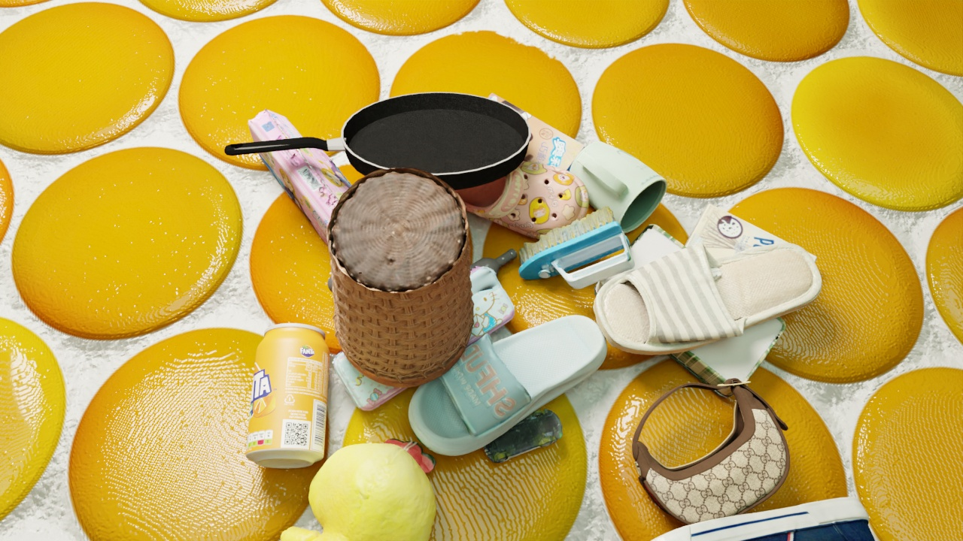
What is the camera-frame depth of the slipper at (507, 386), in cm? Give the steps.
Edges: (417, 438), (594, 321)
Real size across the line of sight ≈ 23.3 cm
Size in the image = √((594 - 417)² + (438 - 321)²) = 212 px
Focal length ≈ 690 px
Depth = focal length · real size / size in the image = 690 · 23.3 / 212 = 75.8 cm
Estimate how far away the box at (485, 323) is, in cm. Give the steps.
Edges: (346, 387), (503, 288)
Real size across the line of sight ≈ 21.1 cm
Size in the image = √((503 - 346)² + (387 - 288)²) = 186 px
Depth = focal length · real size / size in the image = 690 · 21.1 / 186 = 78.3 cm
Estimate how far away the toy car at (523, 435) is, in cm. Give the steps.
Edges: (490, 460), (558, 417)
Real size across the line of sight ≈ 8.9 cm
Size in the image = √((558 - 490)² + (460 - 417)²) = 80 px
Depth = focal length · real size / size in the image = 690 · 8.9 / 80 = 76.8 cm
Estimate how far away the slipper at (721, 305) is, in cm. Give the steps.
Edges: (596, 323), (815, 257)
Real size across the line of sight ≈ 26.0 cm
Size in the image = √((815 - 596)² + (323 - 257)²) = 229 px
Depth = focal length · real size / size in the image = 690 · 26.0 / 229 = 78.3 cm
